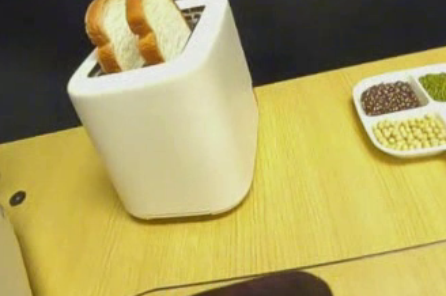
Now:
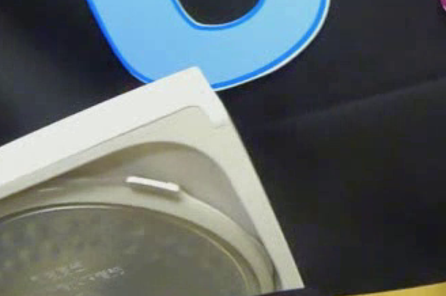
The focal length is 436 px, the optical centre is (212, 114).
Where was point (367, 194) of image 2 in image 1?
[55, 43]
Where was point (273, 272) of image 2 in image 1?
out of view
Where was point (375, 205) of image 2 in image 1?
[64, 53]
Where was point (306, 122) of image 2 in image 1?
out of view
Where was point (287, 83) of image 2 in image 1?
out of view
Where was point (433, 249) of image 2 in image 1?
hidden
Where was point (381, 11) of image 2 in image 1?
out of view
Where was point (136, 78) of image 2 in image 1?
out of view
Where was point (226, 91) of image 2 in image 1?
out of view
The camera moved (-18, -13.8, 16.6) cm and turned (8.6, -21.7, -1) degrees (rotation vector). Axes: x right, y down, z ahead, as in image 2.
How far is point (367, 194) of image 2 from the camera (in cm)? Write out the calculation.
In image 1: (55, 43)
Lens distortion: too large to triangulate
Depth ≈ 51.1 cm
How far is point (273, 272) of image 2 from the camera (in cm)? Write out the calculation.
In image 1: out of view, so can't triangulate
Depth ≈ 21.8 cm
